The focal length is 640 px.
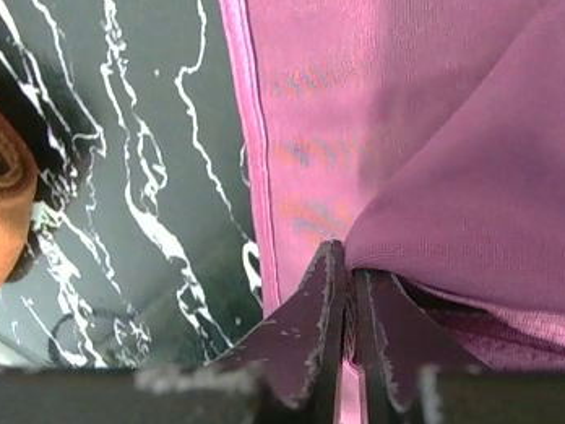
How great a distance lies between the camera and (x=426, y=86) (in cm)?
13.5

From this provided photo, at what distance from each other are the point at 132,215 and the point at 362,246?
0.138 metres

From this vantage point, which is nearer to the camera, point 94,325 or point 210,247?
point 210,247

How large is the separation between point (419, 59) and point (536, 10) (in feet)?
0.088

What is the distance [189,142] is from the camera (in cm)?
20.2

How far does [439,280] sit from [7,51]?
184 millimetres

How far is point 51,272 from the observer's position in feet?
1.093

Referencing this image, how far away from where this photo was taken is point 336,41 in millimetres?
140

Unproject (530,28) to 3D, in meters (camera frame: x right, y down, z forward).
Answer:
(0.047, -0.035, 0.114)

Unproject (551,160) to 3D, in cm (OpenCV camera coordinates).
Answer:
(5.3, -1.0, 12.0)

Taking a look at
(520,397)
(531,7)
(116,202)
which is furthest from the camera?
(116,202)

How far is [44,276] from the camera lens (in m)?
0.342

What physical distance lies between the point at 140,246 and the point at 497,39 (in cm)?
17.8

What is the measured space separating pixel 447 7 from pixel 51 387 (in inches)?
4.26

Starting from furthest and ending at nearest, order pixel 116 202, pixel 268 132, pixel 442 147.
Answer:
pixel 116 202, pixel 268 132, pixel 442 147

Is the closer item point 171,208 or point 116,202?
point 171,208

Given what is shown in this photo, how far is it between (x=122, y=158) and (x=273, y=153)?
0.263 feet

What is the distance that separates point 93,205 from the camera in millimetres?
265

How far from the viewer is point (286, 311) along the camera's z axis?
0.334ft

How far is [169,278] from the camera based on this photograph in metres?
0.261

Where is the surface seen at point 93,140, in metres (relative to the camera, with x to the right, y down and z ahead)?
(-0.067, -0.026, 0.237)

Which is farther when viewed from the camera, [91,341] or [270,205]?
[91,341]

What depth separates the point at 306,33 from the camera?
142 mm
